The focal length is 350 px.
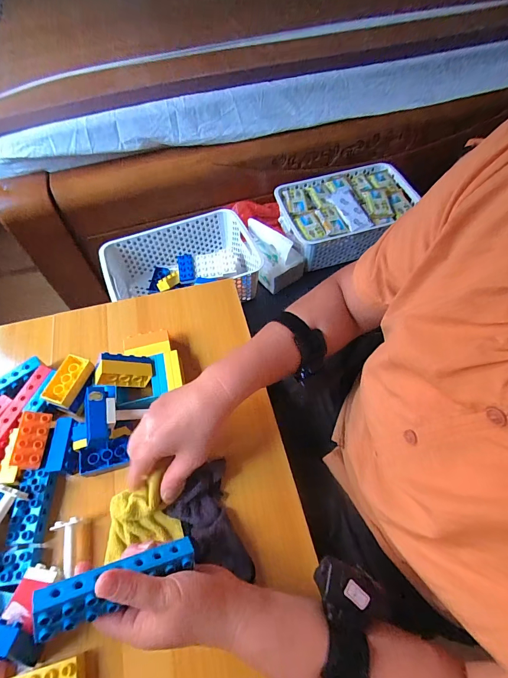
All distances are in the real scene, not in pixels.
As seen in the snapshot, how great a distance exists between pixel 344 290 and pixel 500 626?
32.2cm

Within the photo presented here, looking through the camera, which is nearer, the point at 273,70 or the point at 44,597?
the point at 44,597

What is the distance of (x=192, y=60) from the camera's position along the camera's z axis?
0.826m

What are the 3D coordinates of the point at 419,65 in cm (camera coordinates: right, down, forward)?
(40.9, -67.6, 85.6)

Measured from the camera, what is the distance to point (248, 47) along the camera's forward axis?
0.852 m

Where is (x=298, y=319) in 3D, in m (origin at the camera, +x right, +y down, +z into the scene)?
(0.055, -0.024, 0.430)

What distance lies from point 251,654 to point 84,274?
0.883m

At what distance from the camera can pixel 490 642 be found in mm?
221

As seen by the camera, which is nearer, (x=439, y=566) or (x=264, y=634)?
(x=439, y=566)

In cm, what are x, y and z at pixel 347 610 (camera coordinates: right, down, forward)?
(8.6, 25.0, 31.9)

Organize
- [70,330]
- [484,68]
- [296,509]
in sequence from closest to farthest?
[296,509], [70,330], [484,68]

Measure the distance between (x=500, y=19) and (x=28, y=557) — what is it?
4.919ft

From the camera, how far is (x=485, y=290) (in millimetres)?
231

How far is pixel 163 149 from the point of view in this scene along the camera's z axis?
31.74 inches

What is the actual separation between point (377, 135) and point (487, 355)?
84.4 cm

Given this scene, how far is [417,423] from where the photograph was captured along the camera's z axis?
0.290 metres

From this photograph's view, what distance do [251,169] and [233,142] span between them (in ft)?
0.236

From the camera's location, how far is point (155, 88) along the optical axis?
30.60 inches

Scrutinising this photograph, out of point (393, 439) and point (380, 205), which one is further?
point (380, 205)

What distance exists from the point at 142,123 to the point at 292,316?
621 millimetres

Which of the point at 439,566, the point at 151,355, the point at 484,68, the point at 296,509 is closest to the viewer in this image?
the point at 439,566

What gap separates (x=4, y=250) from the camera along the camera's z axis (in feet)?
4.738

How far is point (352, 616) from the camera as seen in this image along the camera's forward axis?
1.039 ft
